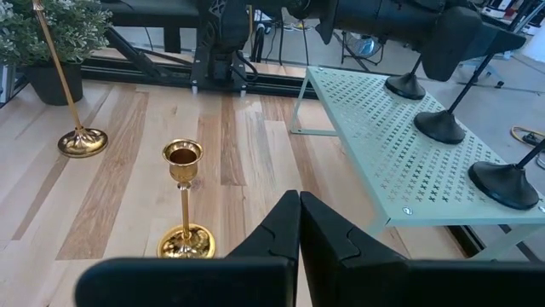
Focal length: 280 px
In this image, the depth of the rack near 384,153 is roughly 319mm.
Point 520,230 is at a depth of 331mm.
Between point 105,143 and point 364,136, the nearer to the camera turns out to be point 364,136.
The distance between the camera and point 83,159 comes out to 408mm.
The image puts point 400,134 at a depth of 360mm.
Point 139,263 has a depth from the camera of 35mm.
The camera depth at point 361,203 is 444mm.
